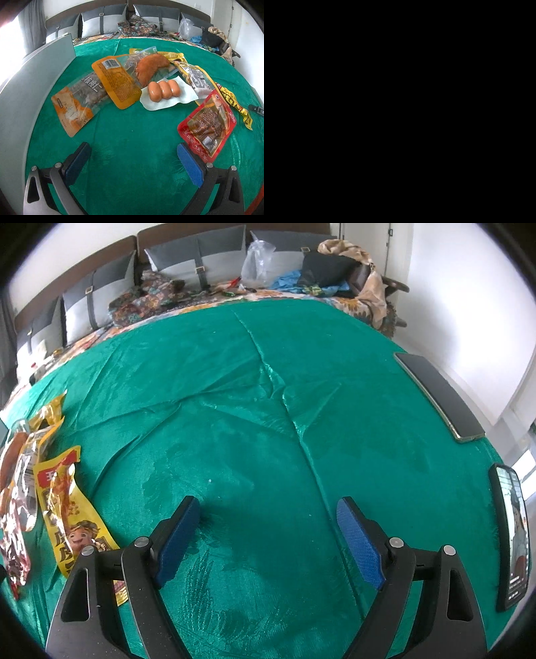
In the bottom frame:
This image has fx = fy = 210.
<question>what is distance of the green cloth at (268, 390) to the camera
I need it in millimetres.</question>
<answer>184 mm.</answer>
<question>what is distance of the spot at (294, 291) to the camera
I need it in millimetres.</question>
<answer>796 mm.</answer>
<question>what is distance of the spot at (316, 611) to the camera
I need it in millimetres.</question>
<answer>79 mm.</answer>
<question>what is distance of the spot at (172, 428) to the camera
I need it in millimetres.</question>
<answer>159 mm.</answer>
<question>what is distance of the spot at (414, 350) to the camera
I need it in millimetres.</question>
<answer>1362 mm.</answer>
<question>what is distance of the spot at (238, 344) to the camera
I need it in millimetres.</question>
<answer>248 mm.</answer>
